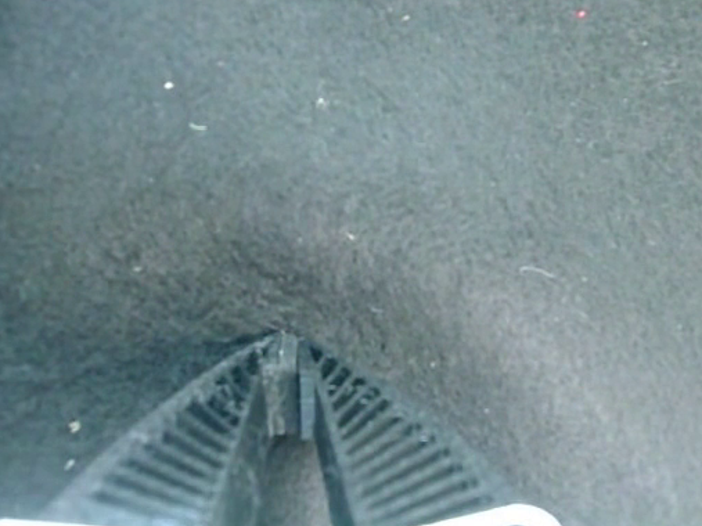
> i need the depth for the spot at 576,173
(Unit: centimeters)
13.8
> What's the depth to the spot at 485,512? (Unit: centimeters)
8.8
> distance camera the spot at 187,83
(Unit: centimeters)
13.0
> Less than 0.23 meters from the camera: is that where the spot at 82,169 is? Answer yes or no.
Yes.
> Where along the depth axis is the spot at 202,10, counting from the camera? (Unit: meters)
0.131
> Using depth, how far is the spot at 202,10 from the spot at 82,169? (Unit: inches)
1.6
